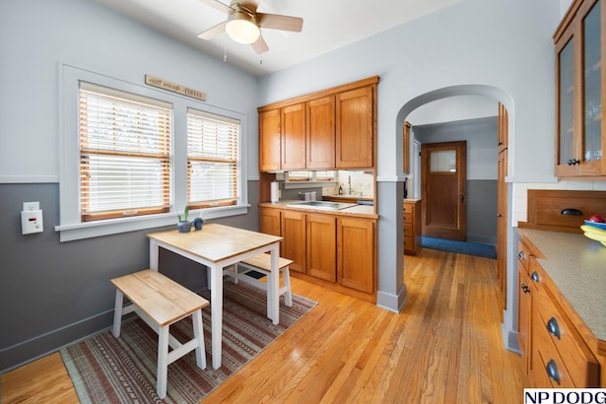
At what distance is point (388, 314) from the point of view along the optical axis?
247cm

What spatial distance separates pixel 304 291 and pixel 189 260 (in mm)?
1383

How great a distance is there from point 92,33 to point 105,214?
156cm

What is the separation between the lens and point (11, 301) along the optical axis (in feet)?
6.02

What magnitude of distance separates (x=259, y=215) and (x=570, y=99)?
3316 millimetres

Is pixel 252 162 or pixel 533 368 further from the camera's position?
pixel 252 162

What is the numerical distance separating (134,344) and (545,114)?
3.71 metres

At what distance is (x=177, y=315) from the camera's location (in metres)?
1.60

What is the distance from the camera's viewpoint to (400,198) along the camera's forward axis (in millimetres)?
2642

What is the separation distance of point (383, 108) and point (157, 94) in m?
2.33

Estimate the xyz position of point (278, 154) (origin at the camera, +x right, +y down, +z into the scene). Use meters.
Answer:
(-0.34, -0.66, 3.45)

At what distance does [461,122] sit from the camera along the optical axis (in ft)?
15.8

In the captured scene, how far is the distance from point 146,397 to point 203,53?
10.8 ft

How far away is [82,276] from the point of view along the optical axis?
7.05 ft

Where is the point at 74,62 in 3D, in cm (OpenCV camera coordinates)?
(-187, -114, 207)

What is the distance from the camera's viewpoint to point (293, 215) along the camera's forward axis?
10.9 feet

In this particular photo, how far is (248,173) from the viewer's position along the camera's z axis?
11.8 ft

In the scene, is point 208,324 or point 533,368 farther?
point 208,324

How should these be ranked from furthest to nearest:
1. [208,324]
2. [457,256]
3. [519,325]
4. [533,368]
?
[457,256]
[208,324]
[519,325]
[533,368]

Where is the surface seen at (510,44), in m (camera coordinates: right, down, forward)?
(1.66, -1.25, 1.97)

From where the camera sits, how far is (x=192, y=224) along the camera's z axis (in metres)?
2.84

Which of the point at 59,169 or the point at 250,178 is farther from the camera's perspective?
the point at 250,178

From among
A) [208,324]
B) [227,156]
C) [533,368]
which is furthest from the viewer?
[227,156]
